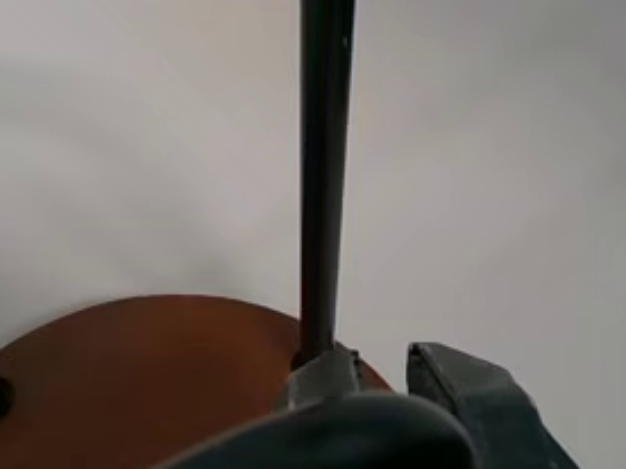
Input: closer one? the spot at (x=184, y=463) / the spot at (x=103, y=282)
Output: It's the spot at (x=184, y=463).
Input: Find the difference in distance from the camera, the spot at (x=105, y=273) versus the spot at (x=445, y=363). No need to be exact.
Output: 11 centimeters.
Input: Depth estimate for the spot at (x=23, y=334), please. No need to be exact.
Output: 18 centimeters.
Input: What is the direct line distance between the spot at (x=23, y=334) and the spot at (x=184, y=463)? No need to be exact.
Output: Around 14 centimeters, point to point.
